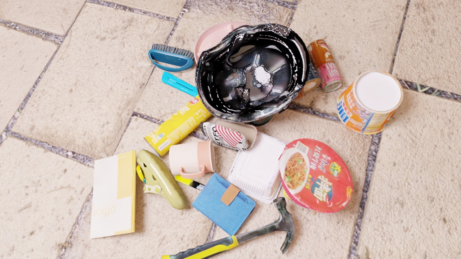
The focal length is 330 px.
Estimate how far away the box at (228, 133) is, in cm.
85.6
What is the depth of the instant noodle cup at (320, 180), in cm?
79.6
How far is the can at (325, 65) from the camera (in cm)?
93.3
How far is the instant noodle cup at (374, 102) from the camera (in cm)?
85.6
